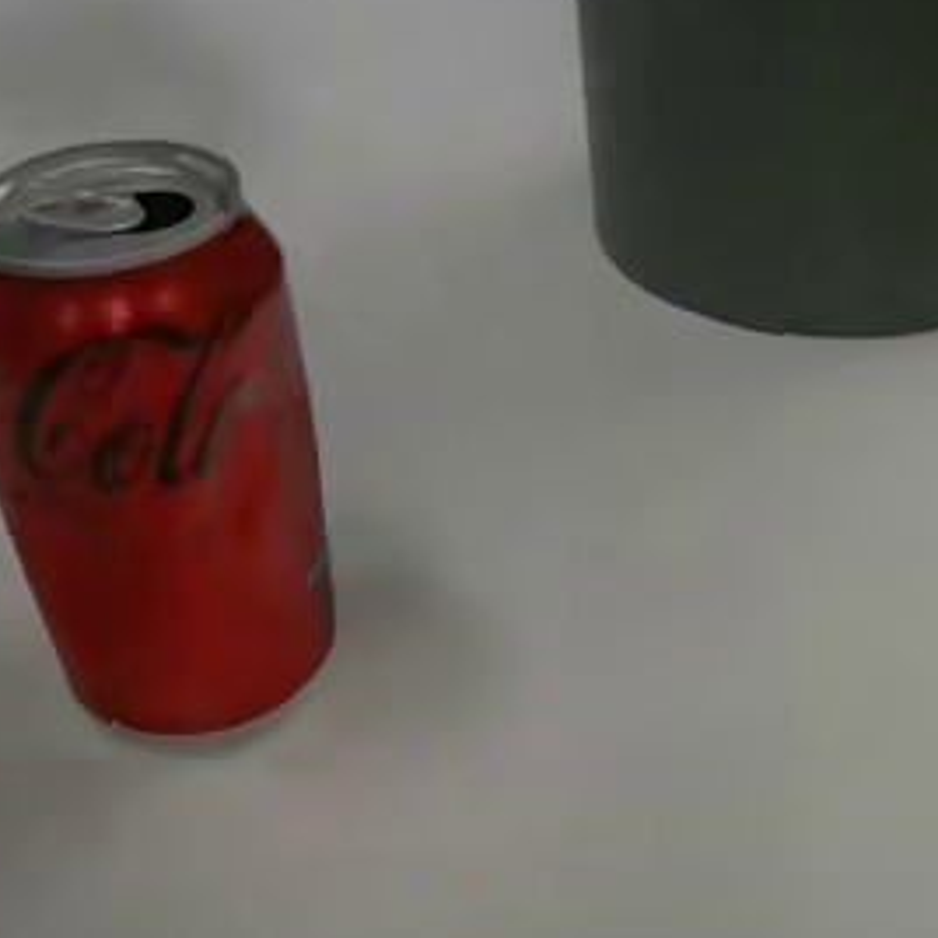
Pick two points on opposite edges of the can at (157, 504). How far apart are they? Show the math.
True size ~ 13.1 cm
Endpoints: (88, 148), (202, 732)
Apparent size = sqrt((202 - 88)**2 + (732 - 148)**2) = 595 px
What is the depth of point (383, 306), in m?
0.480
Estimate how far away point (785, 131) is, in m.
0.415
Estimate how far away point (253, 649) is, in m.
0.314
